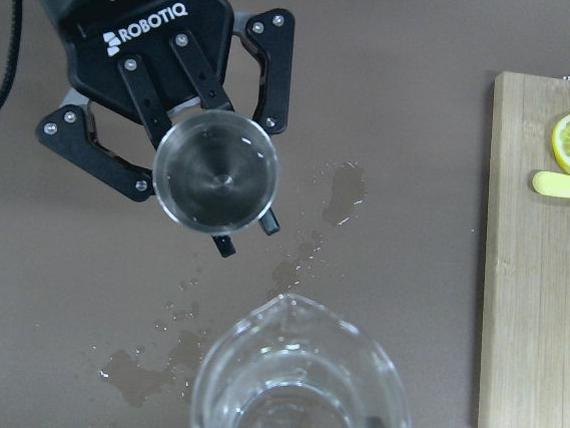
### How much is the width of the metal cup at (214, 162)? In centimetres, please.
about 4.7 centimetres

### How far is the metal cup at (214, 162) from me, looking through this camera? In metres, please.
about 0.183 metres

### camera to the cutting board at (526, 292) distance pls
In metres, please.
about 0.405 metres

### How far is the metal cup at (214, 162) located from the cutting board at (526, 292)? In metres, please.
about 0.353 metres

